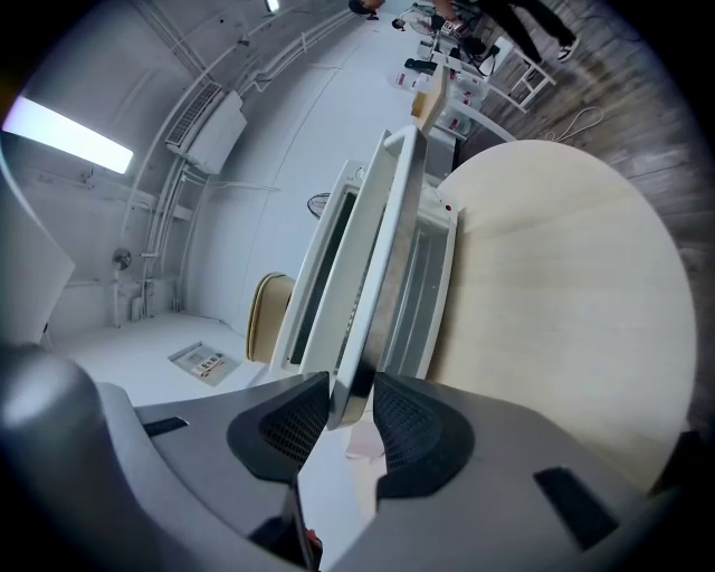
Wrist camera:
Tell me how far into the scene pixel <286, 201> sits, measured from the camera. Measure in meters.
About 1.726 metres.

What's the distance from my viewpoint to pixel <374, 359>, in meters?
About 0.103 metres.

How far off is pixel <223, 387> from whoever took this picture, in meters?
About 1.001 metres.

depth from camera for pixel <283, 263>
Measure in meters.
About 1.790 metres.

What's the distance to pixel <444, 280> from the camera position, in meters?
About 0.278 metres.

